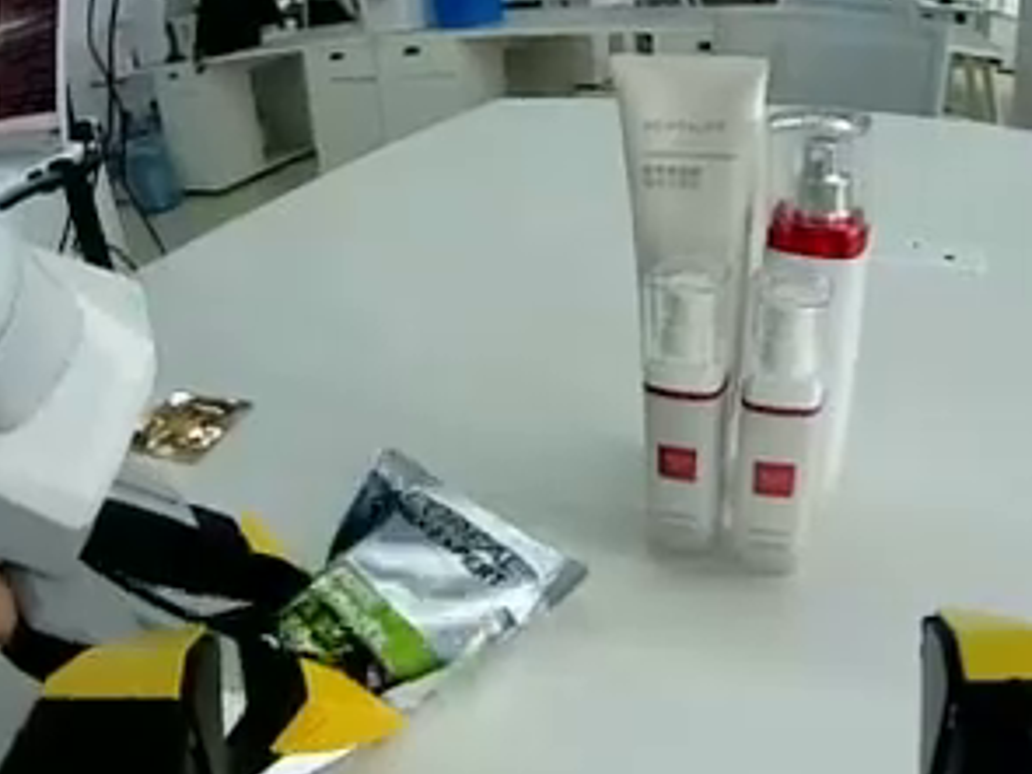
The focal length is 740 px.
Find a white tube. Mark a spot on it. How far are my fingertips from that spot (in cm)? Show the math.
Where the fingertips would meet: pixel (632, 605), depth: about 12.8 cm
White tube: pixel (690, 106), depth: about 27.0 cm
Forward = object depth - fingertip depth = 27.0 - 12.8 = 14.2 cm
Right of the fingertips: about 3.4 cm
Down from the fingertips: about -13.0 cm
Distance = sqrt(forward^2 + right^2 + down^2) = sqrt(14.2^2 + 3.4^2 + (-13.0)^2) = 19.5 cm
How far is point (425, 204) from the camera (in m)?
0.74
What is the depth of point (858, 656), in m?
0.23
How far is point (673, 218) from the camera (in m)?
0.29
